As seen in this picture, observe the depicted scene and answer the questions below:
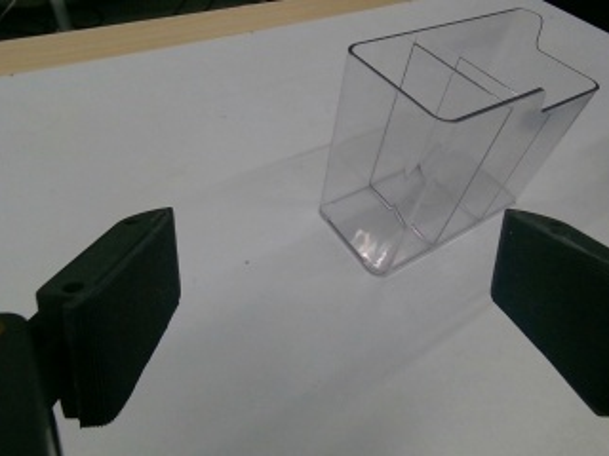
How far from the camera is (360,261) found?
228 millimetres

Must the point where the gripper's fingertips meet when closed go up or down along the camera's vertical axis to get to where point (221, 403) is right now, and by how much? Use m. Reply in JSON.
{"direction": "down", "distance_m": 0.073}

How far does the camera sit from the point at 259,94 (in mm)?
324

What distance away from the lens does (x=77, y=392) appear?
0.068m

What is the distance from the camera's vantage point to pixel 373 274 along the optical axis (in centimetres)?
22.5

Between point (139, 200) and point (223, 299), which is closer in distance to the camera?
point (223, 299)

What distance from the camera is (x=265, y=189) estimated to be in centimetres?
25.9

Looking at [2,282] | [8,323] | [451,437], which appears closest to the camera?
[8,323]

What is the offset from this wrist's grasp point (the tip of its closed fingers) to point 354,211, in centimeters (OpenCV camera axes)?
(1.5, -1.0, 10.4)

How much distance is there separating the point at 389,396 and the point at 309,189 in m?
0.132

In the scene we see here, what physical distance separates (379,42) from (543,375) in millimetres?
176

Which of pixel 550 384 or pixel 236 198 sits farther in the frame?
pixel 236 198

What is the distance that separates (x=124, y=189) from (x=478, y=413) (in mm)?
223

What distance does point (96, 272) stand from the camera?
0.235 ft

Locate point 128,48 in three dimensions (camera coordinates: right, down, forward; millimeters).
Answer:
(-163, -167, 383)

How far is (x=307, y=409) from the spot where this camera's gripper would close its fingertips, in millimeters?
101

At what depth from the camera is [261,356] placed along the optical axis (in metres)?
0.190

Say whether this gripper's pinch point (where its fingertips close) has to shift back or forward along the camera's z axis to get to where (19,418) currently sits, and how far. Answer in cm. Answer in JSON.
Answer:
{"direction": "back", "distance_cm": 6.4}

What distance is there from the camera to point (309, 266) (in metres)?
0.225

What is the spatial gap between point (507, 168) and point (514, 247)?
136 millimetres

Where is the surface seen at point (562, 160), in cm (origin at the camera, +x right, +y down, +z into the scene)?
(19.6, -5.1, 31.0)

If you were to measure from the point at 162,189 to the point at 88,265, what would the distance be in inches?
7.26

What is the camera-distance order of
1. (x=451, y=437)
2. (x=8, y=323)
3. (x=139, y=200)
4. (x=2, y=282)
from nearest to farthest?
(x=8, y=323) → (x=451, y=437) → (x=2, y=282) → (x=139, y=200)

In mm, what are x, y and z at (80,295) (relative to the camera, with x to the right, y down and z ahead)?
(-36, 11, 66)

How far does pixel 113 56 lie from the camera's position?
37.1cm

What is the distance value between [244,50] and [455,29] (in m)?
0.210

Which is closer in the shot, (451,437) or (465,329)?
(451,437)
